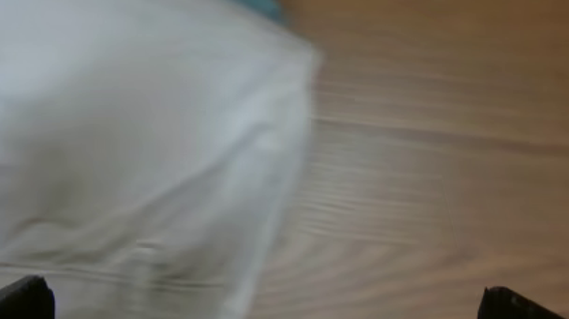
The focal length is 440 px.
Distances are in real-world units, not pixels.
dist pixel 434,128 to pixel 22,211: 29.0 cm
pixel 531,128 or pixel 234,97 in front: Pixel 234,97
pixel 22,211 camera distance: 23.1 cm
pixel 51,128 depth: 23.2 cm
